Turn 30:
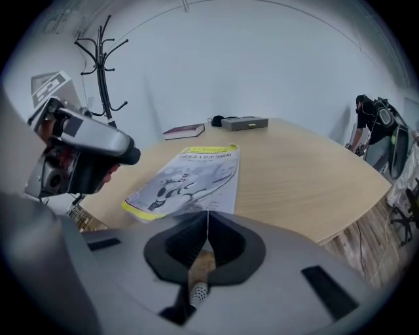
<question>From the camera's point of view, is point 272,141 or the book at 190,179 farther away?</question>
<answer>point 272,141</answer>
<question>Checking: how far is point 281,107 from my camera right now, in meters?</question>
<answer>0.763 m</answer>
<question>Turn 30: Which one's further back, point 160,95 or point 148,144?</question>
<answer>point 148,144</answer>
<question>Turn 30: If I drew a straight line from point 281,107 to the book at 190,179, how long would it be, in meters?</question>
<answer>1.110 m</answer>
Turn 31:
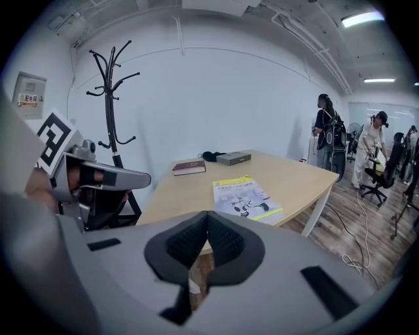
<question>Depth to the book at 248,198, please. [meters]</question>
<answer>0.312 m</answer>
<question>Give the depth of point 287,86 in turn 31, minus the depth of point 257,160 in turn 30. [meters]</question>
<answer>0.882 m</answer>
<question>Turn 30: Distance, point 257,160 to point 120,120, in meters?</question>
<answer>1.574 m</answer>
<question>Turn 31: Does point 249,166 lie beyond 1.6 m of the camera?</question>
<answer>no</answer>
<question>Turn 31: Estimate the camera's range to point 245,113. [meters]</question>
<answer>1.115 m</answer>
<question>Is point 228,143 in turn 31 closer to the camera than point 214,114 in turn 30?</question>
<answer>no</answer>
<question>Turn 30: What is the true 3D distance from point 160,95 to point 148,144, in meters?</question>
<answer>0.607 m</answer>
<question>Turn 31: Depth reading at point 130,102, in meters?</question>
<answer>0.818 m</answer>
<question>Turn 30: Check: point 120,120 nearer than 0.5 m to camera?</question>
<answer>no</answer>
